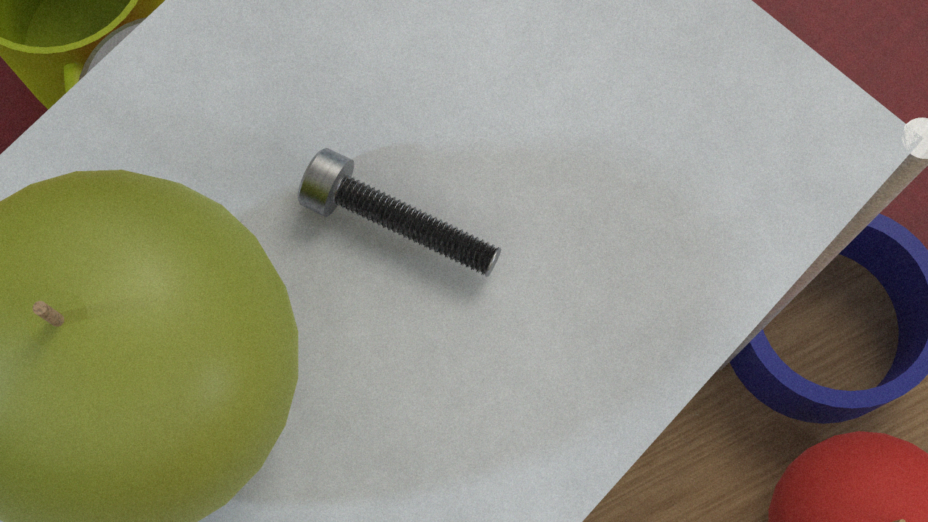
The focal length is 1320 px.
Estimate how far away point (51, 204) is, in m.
0.255
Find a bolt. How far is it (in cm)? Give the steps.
Location: (374, 205)
Edges: (304, 172), (495, 263)
Span in pixels = √((495 - 304)² + (263 - 172)²) = 212 px
True span ≈ 5.0 cm
Depth = focal length × true span / span in pixels = 1320 × 5.0 / 212 = 31.1 cm
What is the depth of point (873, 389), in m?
0.564
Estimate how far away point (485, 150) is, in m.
0.326
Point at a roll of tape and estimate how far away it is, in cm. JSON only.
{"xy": [910, 359], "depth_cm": 58.0}
